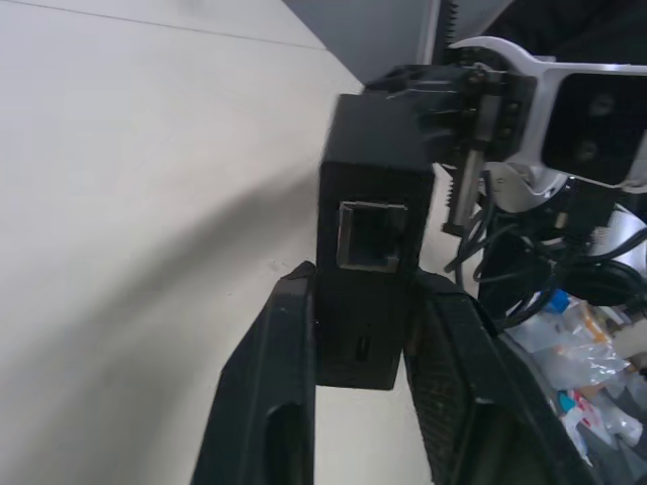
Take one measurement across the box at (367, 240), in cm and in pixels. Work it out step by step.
Real size ≈ 2.0 cm
Edges: (318, 239), (421, 243)
Apparent size = sqrt((421 - 318)^2 + (243 - 239)^2) = 103 px
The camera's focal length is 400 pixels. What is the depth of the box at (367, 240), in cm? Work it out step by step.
Depth = focal length * real size / apparent size = 400 * 2.0 / 103 = 7.8 cm
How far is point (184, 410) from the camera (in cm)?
15.8
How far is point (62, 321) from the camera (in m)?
0.15
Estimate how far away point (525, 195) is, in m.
0.30
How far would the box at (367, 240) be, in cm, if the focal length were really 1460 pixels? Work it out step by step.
Depth = focal length * real size / apparent size = 1460 * 2.0 / 103 = 28.3 cm
